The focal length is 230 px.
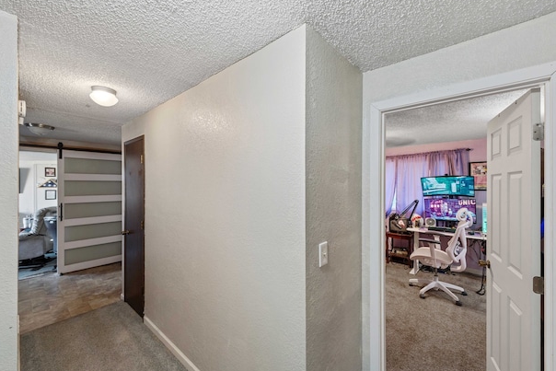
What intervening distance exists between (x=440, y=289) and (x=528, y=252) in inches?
95.2

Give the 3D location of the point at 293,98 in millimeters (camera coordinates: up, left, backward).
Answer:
(437, -76, -1153)

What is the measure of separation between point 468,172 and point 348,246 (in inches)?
155

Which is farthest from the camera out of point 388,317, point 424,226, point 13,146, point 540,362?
point 424,226

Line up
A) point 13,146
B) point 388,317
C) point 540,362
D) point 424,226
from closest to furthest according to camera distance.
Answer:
point 13,146
point 540,362
point 388,317
point 424,226

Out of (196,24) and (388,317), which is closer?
(196,24)

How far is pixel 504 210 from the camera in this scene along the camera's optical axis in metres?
1.55

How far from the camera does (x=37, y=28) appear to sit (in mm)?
1152

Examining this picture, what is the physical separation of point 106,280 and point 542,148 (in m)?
5.11

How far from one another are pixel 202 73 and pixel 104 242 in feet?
14.1

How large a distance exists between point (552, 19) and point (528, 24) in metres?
0.08

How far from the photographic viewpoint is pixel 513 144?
1.47m

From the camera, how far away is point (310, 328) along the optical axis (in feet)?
3.77

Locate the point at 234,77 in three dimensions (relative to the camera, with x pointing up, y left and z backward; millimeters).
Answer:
(697, 283, -1489)

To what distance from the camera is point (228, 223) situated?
1.53 metres

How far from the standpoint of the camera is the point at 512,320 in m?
1.46

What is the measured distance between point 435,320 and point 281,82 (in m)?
3.01

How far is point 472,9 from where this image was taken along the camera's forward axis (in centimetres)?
105

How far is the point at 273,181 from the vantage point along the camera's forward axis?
1.26 m

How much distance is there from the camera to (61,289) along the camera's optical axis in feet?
11.0

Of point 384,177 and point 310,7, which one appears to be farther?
point 384,177

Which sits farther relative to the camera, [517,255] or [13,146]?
[517,255]

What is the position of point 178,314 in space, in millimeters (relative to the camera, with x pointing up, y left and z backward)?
(-1111, 863, -2015)
